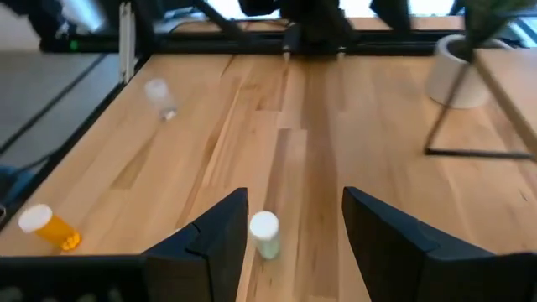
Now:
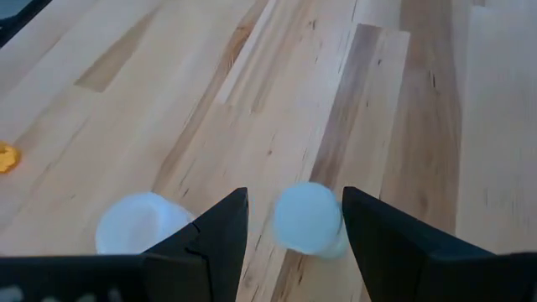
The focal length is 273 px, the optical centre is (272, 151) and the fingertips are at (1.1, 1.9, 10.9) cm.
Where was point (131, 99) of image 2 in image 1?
[149, 191]
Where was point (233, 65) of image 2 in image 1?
[209, 161]
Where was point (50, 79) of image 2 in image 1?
[92, 187]
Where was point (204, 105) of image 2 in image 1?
[195, 188]
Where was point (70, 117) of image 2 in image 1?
[110, 209]
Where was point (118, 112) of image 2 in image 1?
[142, 200]
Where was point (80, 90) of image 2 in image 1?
[114, 191]
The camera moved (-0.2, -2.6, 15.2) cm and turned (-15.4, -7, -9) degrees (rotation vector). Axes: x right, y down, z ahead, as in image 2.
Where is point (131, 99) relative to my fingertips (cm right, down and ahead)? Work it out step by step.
Same point in image 1: (149, 191)
Lens distortion: small
Without the rotation = (149, 191) rotated by (15.4, 7, 9) degrees = (188, 101)
Disparity in x = 188 - 131 = 57 px
Pixels from centre = 188 - 272 = -84 px
Depth = (focal length * move right - pixels from centre * move ahead) / disparity = (273 * (-0.2) - (-84) * 15.2) / 57 = (-54.6 - (-1276.8)) / 57 = 1222.2 / 57 = 21.4 cm
Right of the camera ~ -11.2 cm
Down from the camera ~ -4.2 cm
From the fingertips = (right, down, depth) - fingertips = (-11.2, -4.2, 21.4) - (1.1, 1.9, 10.9) = (-12.3, -6.1, 10.5) cm
If I closed now, would that point be between the fingertips? no
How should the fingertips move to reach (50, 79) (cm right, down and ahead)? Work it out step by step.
Same point in image 1: (92, 187)
Lens distortion: small
Without the rotation = (92, 187) rotated by (15.4, 7, 9) degrees = (137, 89)
Disparity in x = 137 - 50 = 87 px
Pixels from centre = 137 - 272 = -135 px
Depth = (focal length * move right - pixels from centre * move ahead) / disparity = (273 * (-0.2) - (-135) * 15.2) / 87 = (-54.6 - (-2052)) / 87 = 1997.4 / 87 = 23.0 cm
Right of the camera ~ -19.0 cm
Down from the camera ~ -6.2 cm
From the fingertips = (right, down, depth) - fingertips = (-19.0, -6.2, 23.0) - (1.1, 1.9, 10.9) = (-20.1, -8.1, 12.1) cm
If I closed now, would that point be between the fingertips? no
